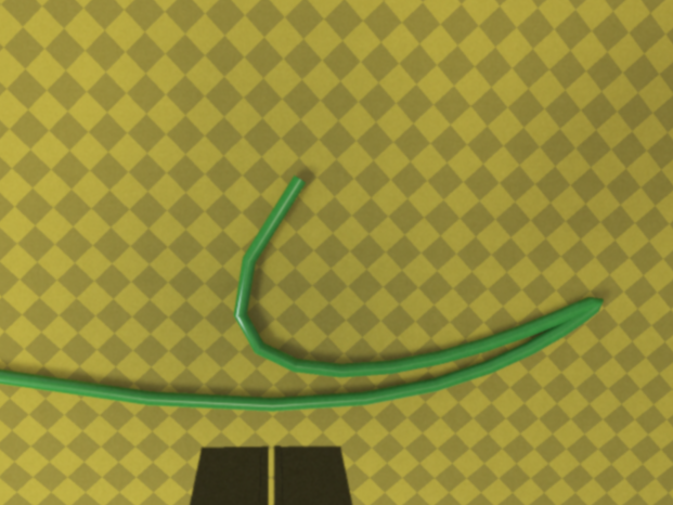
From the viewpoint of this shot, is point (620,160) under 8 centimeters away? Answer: no
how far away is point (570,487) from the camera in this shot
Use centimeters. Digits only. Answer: 22.0
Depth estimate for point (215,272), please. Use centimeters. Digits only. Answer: 18.5
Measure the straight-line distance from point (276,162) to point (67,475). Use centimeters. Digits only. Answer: 13.5
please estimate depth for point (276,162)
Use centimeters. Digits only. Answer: 18.1
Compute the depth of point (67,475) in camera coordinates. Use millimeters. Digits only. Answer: 193
